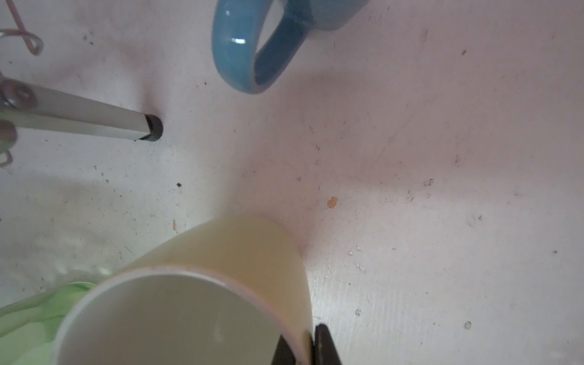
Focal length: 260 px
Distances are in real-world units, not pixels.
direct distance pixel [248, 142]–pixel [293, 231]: 6.3 cm
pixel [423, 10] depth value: 15.2 cm
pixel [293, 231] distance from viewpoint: 17.3 cm
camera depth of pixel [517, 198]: 15.8 cm
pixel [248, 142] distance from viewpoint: 16.8 cm
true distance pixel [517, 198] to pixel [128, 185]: 25.8 cm
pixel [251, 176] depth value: 17.1 cm
